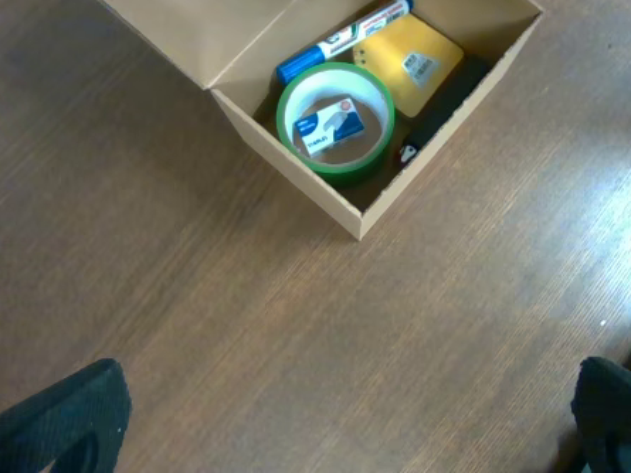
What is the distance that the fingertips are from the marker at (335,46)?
31.9 centimeters.
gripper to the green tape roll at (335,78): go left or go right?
Left.
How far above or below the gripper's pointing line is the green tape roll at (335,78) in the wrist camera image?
Up 1.2 centimeters.
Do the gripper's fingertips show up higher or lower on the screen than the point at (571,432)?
Higher.
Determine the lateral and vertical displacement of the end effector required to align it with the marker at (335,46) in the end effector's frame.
Left 1.7 centimeters, then up 3.5 centimeters.
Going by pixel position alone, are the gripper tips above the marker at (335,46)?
No.
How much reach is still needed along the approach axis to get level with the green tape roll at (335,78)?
30.7 centimeters.
